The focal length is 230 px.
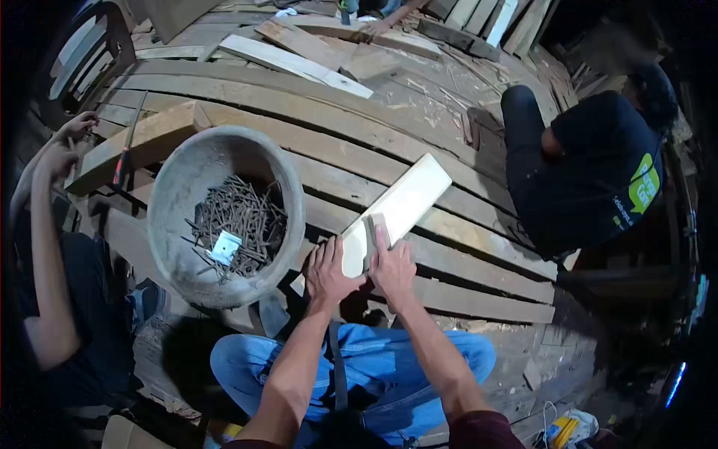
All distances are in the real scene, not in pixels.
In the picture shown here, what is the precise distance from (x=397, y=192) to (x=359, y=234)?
13.8 centimetres

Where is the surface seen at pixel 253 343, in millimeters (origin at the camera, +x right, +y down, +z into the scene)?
(-186, 203, 316)

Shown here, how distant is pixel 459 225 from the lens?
621 millimetres

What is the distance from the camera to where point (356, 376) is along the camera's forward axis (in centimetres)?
41.8

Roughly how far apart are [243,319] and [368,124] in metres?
0.60

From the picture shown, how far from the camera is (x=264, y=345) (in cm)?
32.9

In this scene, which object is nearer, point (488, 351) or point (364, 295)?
point (488, 351)

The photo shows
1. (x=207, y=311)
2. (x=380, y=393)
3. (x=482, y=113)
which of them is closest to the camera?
(x=380, y=393)

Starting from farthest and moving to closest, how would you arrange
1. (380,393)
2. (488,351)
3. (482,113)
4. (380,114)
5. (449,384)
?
(482,113) → (380,114) → (380,393) → (488,351) → (449,384)

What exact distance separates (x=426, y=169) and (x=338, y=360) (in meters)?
0.50

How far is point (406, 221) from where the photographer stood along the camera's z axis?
0.54 m

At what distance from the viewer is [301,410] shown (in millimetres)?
226

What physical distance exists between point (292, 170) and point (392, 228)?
0.942ft

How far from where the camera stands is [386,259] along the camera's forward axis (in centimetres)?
46.8

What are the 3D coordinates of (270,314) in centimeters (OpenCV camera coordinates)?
(-18.3, 17.8, 39.6)

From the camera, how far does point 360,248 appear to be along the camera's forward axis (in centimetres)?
51.3

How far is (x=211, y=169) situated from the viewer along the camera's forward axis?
0.37m

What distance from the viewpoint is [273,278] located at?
0.990 feet

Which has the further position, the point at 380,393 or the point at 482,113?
the point at 482,113

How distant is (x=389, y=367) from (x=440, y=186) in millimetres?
455

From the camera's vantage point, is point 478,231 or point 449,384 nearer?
point 449,384

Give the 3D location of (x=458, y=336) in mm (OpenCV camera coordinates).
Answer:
(201, 242, 418)

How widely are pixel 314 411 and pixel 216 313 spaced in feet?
1.37
